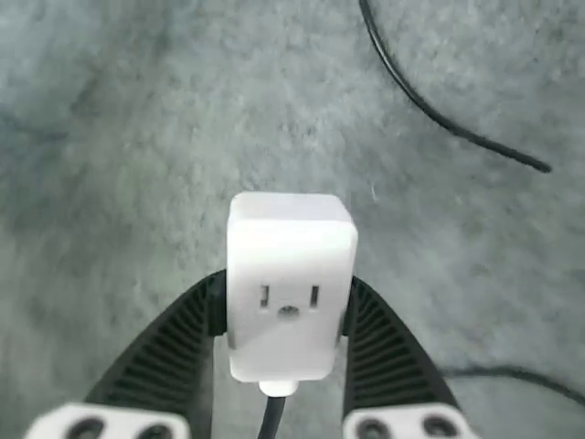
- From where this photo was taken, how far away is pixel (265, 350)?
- roughly 4.6 inches
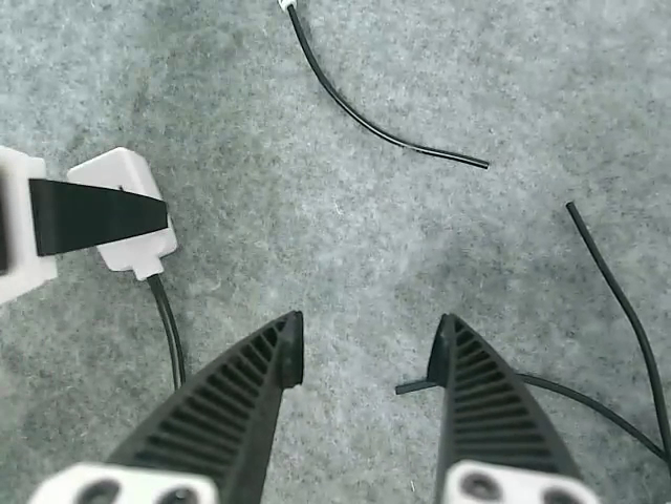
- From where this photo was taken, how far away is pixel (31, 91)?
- roughly 9.2 inches
